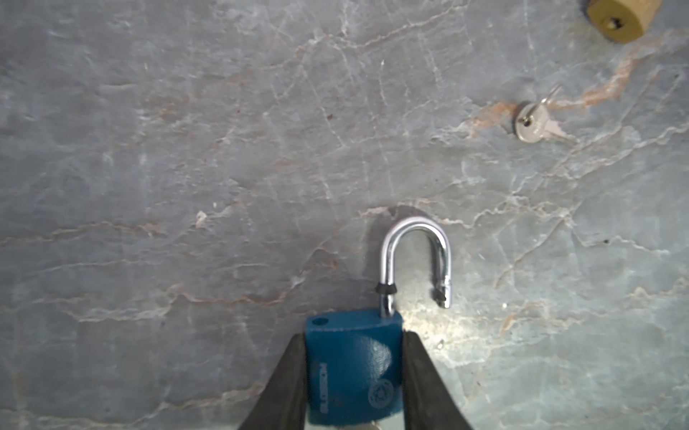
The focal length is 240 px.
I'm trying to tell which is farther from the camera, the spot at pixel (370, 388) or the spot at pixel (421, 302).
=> The spot at pixel (421, 302) is deeper.
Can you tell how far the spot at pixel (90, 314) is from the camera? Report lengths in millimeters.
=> 92 millimetres or so.
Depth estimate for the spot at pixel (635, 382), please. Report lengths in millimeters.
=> It's about 119 millimetres away.
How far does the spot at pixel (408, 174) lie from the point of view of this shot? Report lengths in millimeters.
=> About 102 millimetres.
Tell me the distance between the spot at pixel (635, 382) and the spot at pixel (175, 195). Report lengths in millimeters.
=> The distance is about 226 millimetres.
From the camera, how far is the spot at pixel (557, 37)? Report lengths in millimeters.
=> Its depth is about 107 millimetres.
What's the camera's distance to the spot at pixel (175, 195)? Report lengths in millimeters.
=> 93 millimetres from the camera.
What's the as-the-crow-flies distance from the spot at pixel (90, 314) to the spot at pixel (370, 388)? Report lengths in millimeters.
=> Around 107 millimetres.
